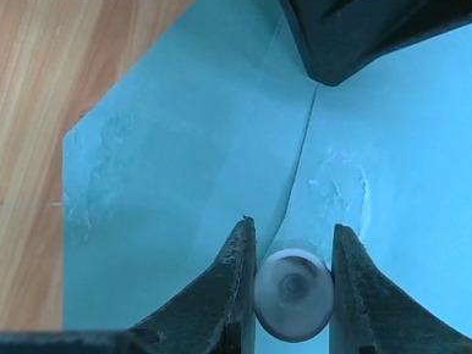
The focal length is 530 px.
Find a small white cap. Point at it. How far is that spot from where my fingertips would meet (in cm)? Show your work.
Where the fingertips would meet: at (298, 235), depth ≈ 14.9 cm
Small white cap: at (291, 278), depth ≈ 11.8 cm
Forward = object depth - fingertip depth = 11.8 - 14.9 = -3.1 cm
Right of the fingertips ≈ -0.1 cm
Down from the fingertips ≈ 0.6 cm
Distance = √(forward² + right² + down²) = √((-3.1)² + (-0.1)² + 0.6²) = 3.2 cm
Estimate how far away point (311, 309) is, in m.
0.117
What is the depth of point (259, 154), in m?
0.201
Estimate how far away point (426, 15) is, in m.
0.152
